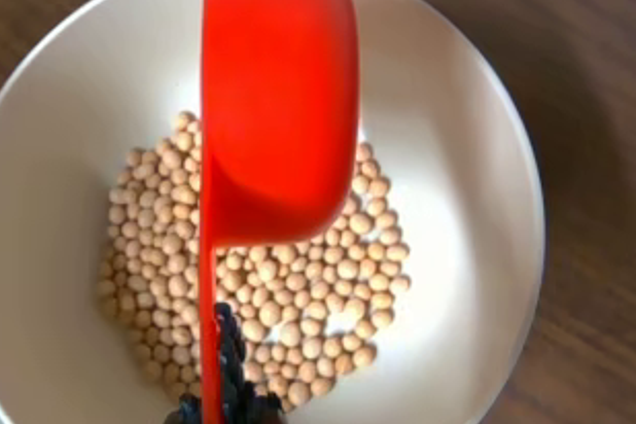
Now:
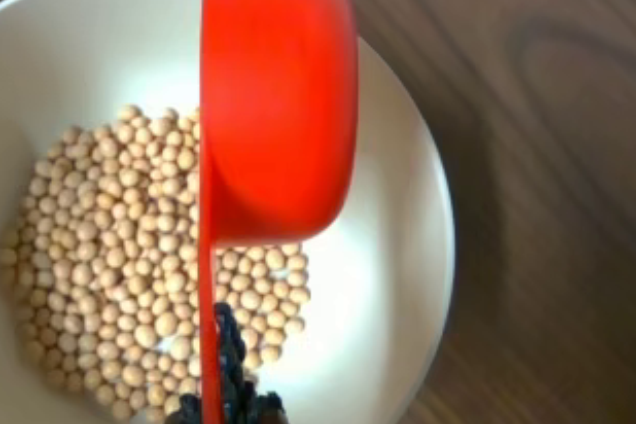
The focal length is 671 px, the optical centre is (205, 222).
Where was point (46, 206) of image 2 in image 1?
[129, 231]
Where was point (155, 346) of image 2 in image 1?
[265, 338]
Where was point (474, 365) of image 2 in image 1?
[615, 276]
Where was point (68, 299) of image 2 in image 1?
[172, 313]
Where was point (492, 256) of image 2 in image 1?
[606, 155]
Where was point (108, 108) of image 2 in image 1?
[161, 122]
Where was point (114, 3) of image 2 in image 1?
[132, 21]
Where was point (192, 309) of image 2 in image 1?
[290, 294]
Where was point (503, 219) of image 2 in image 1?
[607, 113]
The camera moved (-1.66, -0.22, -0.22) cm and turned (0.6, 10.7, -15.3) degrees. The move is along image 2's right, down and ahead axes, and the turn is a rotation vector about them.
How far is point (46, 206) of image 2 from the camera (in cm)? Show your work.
Same point in image 1: (129, 231)
Lens distortion: small
Corrected for the turn = (129, 231) rotated by (-0.6, -10.7, 15.3) degrees = (-1, 200)
Shift in x = -1 - 46 = -47 px
Pixels from centre = -1 - 205 = -206 px
Depth = (focal length * move right - pixels from centre * move ahead) / shift = (671 * (-1.66) - (-206) * (-0.22)) / (-47) = (-1113.86 - 45.32) / (-47) = -1159.18 / (-47) = 24.7 cm
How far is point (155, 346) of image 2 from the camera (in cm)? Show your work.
Same point in image 1: (265, 338)
Lens distortion: small
Corrected for the turn = (265, 338) rotated by (-0.6, -10.7, 15.3) degrees = (107, 341)
Shift in x = 107 - 155 = -48 px
Pixels from centre = 107 - 205 = -98 px
Depth = (focal length * move right - pixels from centre * move ahead) / shift = (671 * (-1.66) - (-98) * (-0.22)) / (-48) = (-1113.86 - 21.56) / (-48) = -1135.42 / (-48) = 23.7 cm
